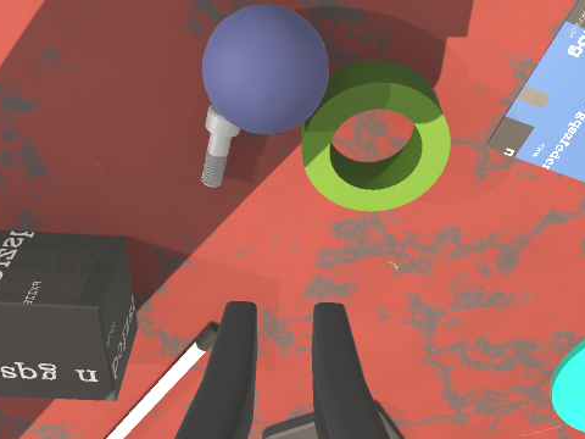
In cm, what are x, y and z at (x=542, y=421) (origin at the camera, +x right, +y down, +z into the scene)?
(13.5, 10.9, 33.4)

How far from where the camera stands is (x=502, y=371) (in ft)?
1.018

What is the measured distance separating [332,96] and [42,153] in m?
0.115

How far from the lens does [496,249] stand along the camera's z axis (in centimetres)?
26.4

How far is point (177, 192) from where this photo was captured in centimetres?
24.8

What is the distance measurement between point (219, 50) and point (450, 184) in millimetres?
111

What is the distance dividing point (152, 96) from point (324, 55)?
0.228 ft

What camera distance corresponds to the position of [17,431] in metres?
0.344

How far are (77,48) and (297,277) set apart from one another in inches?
5.08

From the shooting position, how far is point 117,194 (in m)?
0.249

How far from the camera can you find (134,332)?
287mm

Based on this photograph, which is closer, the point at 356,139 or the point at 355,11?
the point at 355,11

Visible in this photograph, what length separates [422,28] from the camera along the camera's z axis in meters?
0.208

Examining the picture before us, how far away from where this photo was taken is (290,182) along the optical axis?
24.5 centimetres

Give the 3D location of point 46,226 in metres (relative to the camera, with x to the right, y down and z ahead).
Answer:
(-0.102, 0.003, 0.259)
